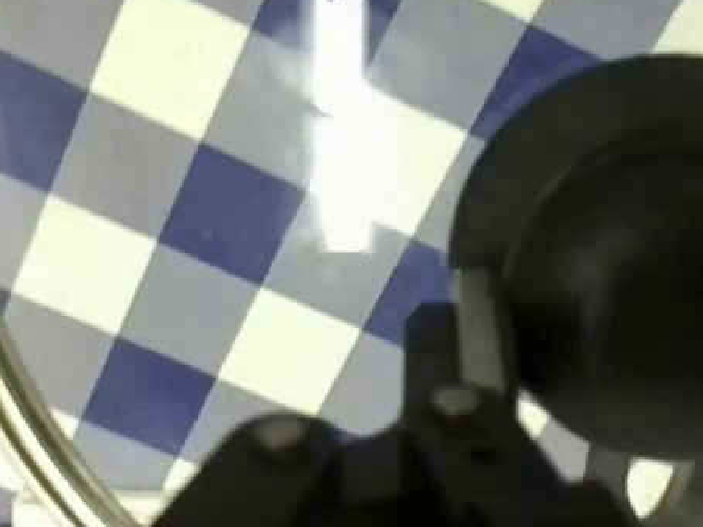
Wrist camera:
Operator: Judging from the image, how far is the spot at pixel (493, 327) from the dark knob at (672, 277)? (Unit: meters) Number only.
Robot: 0.024
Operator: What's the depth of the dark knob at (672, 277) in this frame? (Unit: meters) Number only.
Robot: 0.145
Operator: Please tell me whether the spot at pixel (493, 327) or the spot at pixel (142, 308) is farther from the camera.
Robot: spot at pixel (142, 308)
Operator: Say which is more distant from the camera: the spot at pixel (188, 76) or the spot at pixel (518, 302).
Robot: spot at pixel (188, 76)
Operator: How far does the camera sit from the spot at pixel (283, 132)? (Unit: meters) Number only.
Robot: 0.395
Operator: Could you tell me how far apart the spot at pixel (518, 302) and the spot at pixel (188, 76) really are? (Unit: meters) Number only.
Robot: 0.254
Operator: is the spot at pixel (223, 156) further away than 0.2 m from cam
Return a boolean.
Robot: True
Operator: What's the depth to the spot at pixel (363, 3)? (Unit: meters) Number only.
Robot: 0.370
